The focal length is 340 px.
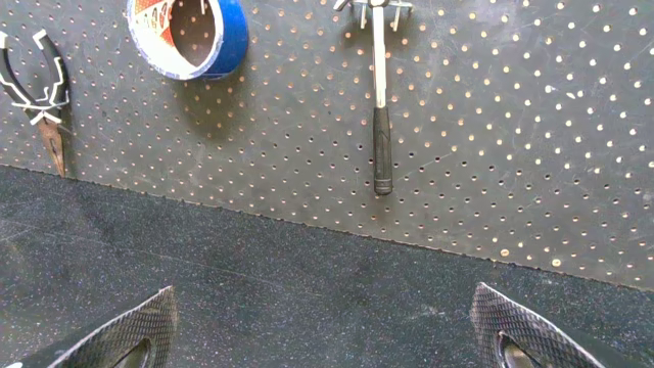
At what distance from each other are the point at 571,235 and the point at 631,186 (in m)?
0.065

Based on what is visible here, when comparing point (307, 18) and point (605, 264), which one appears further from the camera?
point (605, 264)

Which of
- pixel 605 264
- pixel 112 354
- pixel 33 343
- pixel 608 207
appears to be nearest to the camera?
pixel 112 354

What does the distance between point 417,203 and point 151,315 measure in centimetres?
30.3

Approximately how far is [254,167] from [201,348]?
0.191 m

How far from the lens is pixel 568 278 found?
13.48 inches

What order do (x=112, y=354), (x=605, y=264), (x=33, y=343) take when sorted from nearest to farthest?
(x=112, y=354) → (x=33, y=343) → (x=605, y=264)

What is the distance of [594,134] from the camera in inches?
11.31

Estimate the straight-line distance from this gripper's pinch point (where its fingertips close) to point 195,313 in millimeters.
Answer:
219

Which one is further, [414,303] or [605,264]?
[605,264]

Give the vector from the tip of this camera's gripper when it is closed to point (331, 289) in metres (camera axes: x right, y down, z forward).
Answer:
(0.006, 0.064, 0.210)

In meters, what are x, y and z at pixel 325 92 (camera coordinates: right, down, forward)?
(0.000, -0.092, 0.323)

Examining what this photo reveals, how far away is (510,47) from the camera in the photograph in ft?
0.899

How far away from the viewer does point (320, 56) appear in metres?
0.311

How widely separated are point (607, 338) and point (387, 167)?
0.781 feet

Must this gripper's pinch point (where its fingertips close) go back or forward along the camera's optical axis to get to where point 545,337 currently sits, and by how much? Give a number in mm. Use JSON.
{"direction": "back", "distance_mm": 29}

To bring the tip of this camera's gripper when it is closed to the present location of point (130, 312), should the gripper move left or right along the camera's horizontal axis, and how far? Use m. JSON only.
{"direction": "left", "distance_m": 0.046}

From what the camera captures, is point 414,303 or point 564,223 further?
point 564,223

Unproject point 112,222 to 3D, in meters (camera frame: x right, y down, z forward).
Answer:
(-0.236, 0.039, 0.369)

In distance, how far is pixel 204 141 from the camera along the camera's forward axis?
1.237 ft

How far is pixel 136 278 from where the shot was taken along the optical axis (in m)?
0.303

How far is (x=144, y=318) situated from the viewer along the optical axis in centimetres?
7.9

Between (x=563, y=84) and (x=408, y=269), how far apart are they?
0.701ft

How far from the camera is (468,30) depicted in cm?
27.5

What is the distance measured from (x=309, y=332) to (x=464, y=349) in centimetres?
12.4

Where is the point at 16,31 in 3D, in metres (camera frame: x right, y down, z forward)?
(-0.342, -0.173, 0.370)

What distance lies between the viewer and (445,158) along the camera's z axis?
12.77 inches
